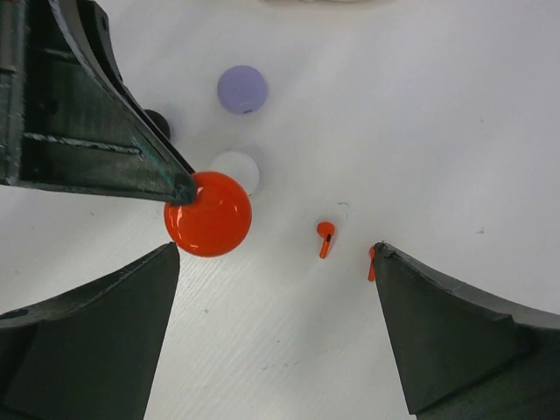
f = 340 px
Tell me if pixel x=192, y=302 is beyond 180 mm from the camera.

Yes.

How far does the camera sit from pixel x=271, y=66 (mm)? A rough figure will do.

About 352 mm.

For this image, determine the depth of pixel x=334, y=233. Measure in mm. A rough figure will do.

About 313 mm.

